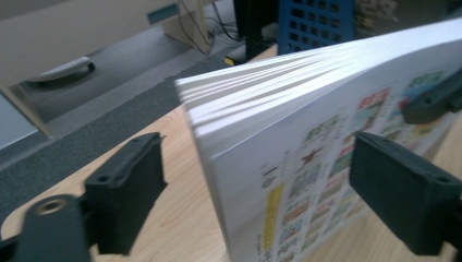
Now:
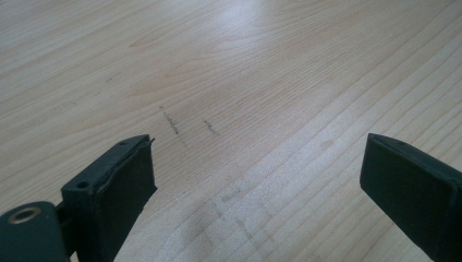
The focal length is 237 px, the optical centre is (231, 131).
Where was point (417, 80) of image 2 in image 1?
[343, 239]
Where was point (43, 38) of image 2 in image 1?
hidden
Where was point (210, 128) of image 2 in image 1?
out of view
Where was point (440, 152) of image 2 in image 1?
out of view
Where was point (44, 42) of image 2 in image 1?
hidden
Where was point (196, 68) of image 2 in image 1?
[209, 243]
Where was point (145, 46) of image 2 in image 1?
[171, 225]
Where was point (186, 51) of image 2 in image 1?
[200, 228]
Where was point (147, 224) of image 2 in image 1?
out of view
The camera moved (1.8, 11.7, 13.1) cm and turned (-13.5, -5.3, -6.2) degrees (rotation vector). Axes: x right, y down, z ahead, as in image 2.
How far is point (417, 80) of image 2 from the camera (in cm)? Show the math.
In image 1: (343, 239)
Lens distortion: small
Corrected for the turn = (343, 239) rotated by (13.5, 5.3, 6.2) degrees = (351, 192)
Parallax in y = 192 − 80 = 112 px
Pixels from centre = 192 − 131 = 61 px
Depth = (focal length × move down − pixels from centre × move ahead) / parallax = (237 × 11.7 − 61 × 13.1) / 112 = (2772.9 − 799.1) / 112 = 1973.8 / 112 = 17.6 cm
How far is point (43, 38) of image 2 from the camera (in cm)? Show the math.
In image 1: hidden, so can't triangulate
Estimated depth ≈ 22.9 cm
